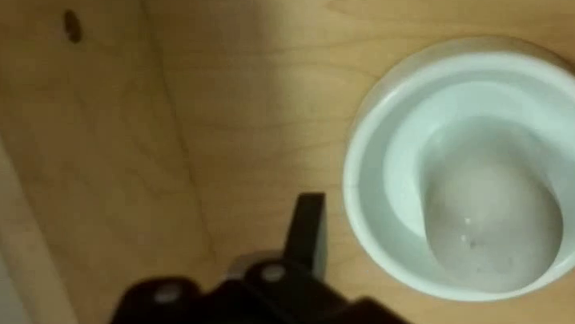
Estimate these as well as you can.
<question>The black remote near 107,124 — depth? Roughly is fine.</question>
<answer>I can't find the black remote in this picture.</answer>
<question>how far away is the central bowl near 404,160 from the spot at pixel 162,36
Roughly is fine.</question>
<answer>Roughly 10 cm</answer>
